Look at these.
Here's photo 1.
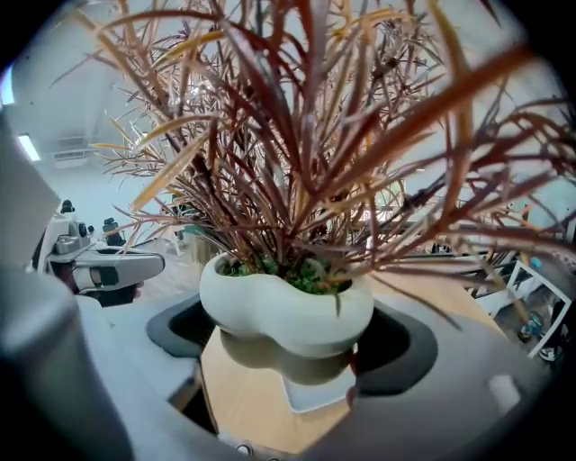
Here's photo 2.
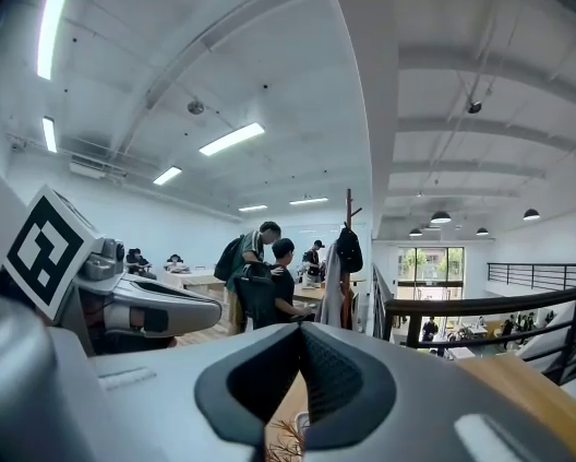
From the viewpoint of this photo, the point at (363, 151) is 3.40 m away.
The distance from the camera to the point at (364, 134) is 2.87 m.
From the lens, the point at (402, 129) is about 2.44 m away.
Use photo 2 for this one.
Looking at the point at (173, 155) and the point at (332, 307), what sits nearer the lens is the point at (332, 307).
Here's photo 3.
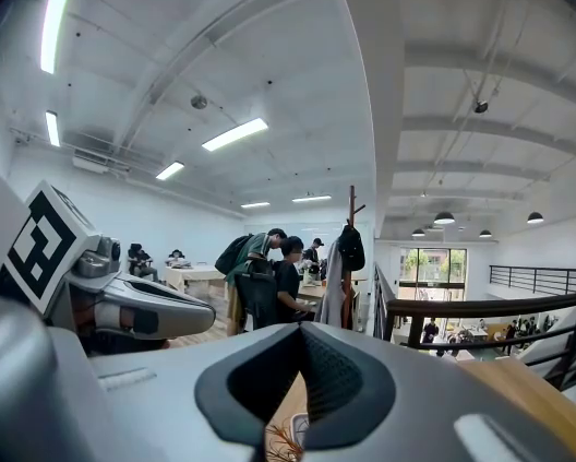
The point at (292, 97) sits 2.28 m from the camera.
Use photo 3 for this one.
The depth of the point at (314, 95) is 2.20 m.
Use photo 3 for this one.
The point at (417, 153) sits 2.99 m from the camera.
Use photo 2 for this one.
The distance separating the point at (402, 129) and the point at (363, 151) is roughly 1.04 m.
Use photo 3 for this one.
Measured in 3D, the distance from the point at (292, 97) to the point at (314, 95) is 0.35 m.
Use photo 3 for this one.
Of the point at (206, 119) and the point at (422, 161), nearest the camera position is the point at (206, 119).
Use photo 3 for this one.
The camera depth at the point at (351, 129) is 2.81 m.
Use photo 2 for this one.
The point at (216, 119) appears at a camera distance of 2.70 m.
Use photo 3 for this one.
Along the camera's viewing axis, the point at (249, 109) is 2.57 m out.
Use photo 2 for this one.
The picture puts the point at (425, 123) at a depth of 2.20 m.
